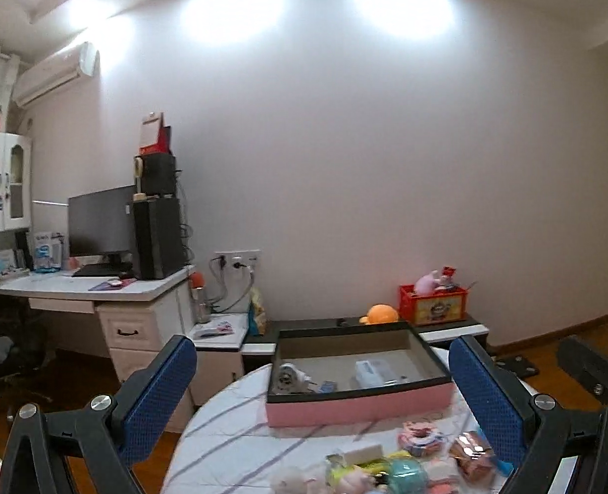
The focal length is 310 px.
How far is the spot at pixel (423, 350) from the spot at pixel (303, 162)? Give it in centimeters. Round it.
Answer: The distance is about 120 cm.
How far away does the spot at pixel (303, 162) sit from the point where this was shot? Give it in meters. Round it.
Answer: That's 1.51 m.
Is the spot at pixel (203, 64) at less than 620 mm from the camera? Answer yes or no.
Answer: no
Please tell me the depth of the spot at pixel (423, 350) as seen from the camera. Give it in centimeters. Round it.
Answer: About 51 cm from the camera.
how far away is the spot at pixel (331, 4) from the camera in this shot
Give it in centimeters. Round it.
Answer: Roughly 139 cm.
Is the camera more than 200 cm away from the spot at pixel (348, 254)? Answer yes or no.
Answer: no
